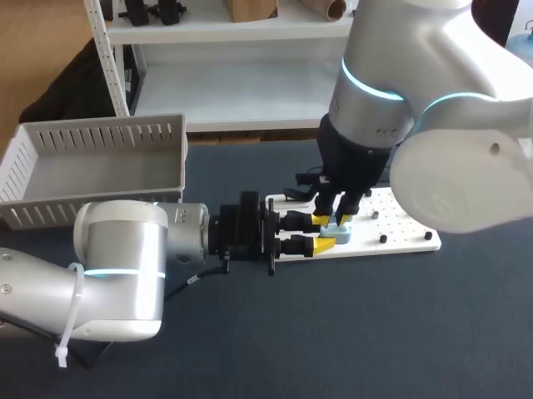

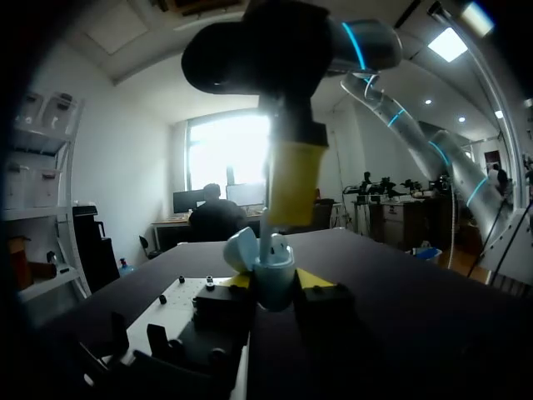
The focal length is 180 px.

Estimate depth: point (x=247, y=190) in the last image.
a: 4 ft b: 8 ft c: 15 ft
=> b
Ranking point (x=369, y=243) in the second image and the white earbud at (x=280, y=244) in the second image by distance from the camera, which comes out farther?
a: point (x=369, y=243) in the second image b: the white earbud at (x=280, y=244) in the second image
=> a
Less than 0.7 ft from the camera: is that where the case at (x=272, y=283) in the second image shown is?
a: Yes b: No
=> a
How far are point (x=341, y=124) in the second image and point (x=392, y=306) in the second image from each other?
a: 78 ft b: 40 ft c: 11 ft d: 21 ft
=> c
